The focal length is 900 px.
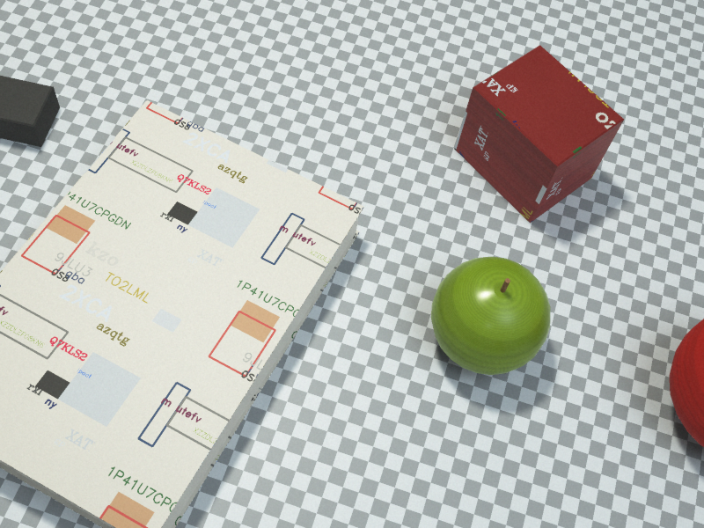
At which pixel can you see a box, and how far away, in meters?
[536, 132], 0.475 meters

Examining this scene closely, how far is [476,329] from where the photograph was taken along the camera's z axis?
0.427m

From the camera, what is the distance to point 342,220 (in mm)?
475

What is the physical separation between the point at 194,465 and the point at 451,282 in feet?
0.492

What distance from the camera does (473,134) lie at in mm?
511

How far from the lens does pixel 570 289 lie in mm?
497

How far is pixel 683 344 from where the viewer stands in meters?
0.439

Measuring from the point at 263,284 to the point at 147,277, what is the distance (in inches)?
2.29

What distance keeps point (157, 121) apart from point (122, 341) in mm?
134

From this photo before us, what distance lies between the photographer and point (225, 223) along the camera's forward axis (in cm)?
46.8

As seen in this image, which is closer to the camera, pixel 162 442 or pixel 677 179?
pixel 162 442

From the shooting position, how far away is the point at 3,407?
41.1 centimetres

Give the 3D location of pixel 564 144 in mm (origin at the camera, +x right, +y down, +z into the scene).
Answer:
(112, -63, 472)

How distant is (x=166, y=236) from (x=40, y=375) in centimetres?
9.3

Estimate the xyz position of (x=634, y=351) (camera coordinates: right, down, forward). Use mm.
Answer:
(152, 47, 482)

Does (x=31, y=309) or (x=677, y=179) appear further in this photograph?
(x=677, y=179)

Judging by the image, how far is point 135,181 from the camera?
1.561 ft

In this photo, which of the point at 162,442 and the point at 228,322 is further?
the point at 228,322
